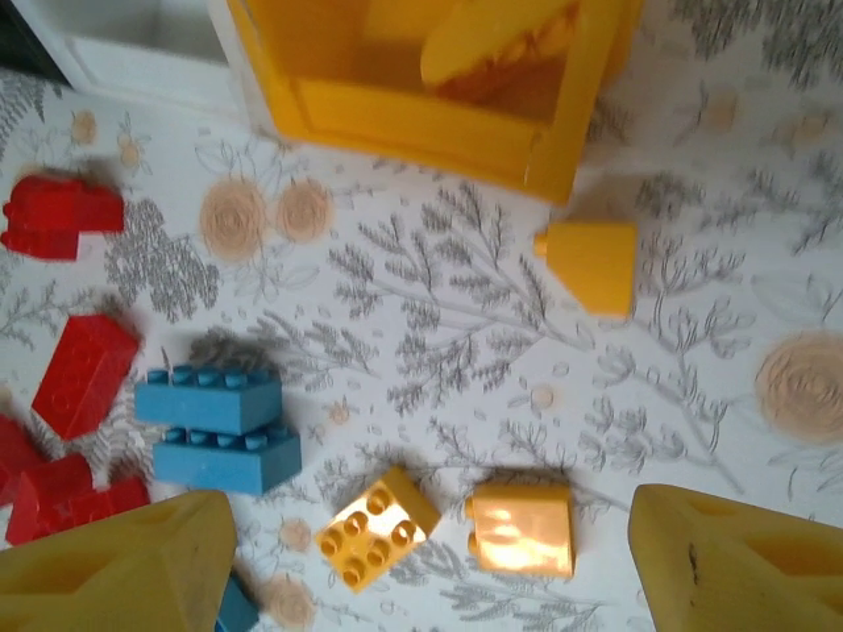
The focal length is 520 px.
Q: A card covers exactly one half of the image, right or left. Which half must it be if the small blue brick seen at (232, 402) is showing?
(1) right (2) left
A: 1
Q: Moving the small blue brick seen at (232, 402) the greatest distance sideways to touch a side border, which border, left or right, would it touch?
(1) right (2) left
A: 1
